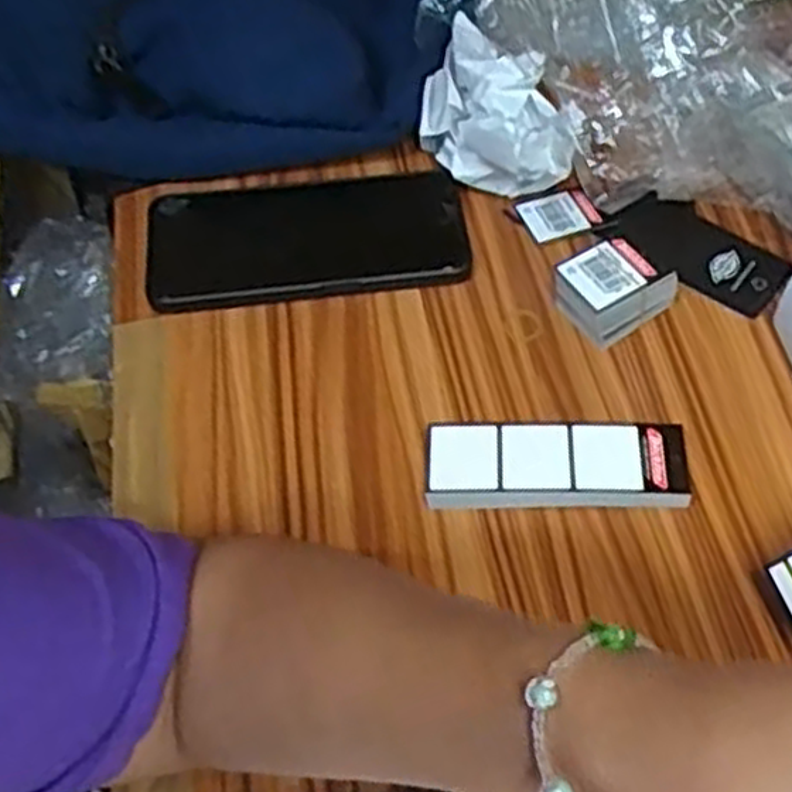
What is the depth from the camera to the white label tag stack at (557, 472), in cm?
46.3
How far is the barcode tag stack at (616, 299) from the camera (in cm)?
51.7
